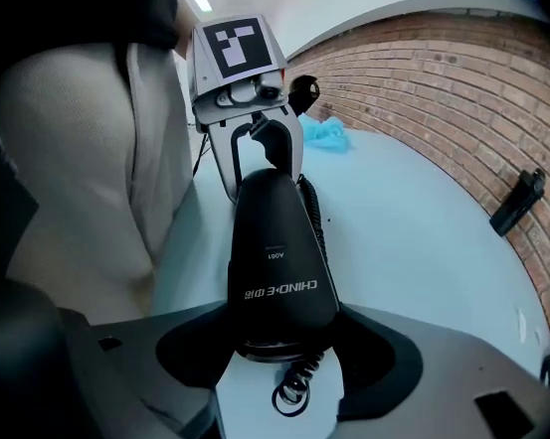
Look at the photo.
[INFO] sensor-to-spot at pixel (385, 266) distance: 131 millimetres
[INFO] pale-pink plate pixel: no pale-pink plate in view
[INFO] the spot at pixel (378, 173) z distance from camera: 279 millimetres
